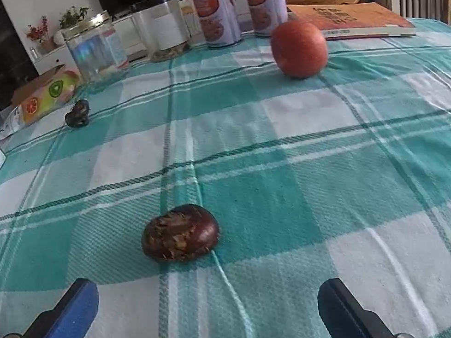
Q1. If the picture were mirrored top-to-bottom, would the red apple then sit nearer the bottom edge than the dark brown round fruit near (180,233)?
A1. yes

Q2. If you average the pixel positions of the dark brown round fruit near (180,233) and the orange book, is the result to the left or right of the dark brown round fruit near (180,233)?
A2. right

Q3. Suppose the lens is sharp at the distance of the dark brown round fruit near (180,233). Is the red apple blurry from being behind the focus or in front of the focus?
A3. behind the focus

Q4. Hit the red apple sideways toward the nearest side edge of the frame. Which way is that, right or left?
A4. right

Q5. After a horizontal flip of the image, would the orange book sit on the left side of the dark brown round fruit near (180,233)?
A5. yes

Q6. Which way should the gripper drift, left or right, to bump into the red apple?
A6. right

